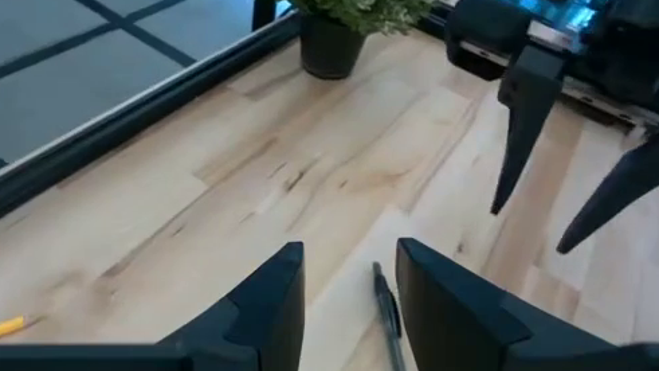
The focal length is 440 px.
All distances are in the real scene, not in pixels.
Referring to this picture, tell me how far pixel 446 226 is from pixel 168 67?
5.419 ft

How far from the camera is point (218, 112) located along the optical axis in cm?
43.9

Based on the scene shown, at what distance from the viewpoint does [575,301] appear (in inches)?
14.64

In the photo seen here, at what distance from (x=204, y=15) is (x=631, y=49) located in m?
2.151

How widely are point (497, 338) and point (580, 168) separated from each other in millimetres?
500

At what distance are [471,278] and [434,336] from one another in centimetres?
1.3

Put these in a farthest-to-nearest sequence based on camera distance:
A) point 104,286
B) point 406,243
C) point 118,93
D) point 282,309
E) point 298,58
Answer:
point 118,93 → point 298,58 → point 104,286 → point 406,243 → point 282,309

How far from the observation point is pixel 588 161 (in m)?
0.503

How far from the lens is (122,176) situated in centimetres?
36.4

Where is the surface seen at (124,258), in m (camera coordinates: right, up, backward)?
(-0.153, -0.054, -0.316)

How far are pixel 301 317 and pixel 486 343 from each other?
0.142 feet

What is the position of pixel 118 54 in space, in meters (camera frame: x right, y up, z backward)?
(-0.880, 0.545, -1.762)

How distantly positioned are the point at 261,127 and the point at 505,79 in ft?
0.852

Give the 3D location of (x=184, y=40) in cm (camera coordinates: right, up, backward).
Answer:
(-64.9, 64.4, -190.6)

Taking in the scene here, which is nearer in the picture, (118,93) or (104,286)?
(104,286)

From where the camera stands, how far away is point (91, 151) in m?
0.366

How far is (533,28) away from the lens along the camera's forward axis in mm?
232

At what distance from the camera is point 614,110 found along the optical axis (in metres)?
0.235

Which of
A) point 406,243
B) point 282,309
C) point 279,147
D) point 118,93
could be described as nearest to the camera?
point 282,309

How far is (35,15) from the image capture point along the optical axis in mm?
1828

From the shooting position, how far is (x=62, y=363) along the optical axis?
0.035 m

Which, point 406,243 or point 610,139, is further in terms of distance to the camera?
point 610,139

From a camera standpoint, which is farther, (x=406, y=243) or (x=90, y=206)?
(x=90, y=206)
